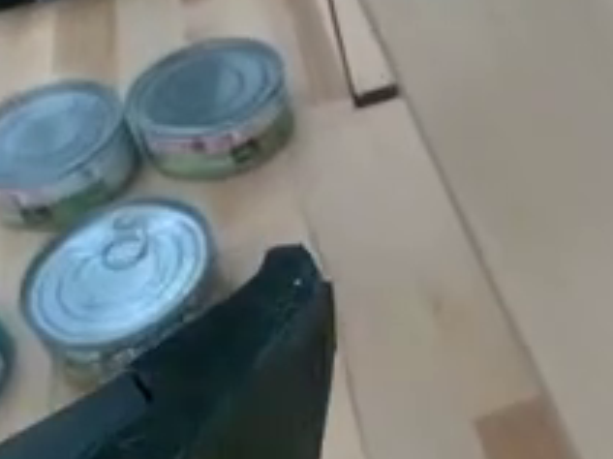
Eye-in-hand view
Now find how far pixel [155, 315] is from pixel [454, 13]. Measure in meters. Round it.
0.18 metres.
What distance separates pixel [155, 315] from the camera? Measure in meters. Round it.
0.41 metres.
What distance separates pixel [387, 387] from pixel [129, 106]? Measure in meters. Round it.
0.23 metres.
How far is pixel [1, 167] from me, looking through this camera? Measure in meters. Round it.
0.51 metres.
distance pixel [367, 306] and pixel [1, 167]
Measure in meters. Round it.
0.21 metres.
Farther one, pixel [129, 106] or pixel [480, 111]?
Pixel [129, 106].
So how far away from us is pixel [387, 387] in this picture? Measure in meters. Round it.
0.39 metres.
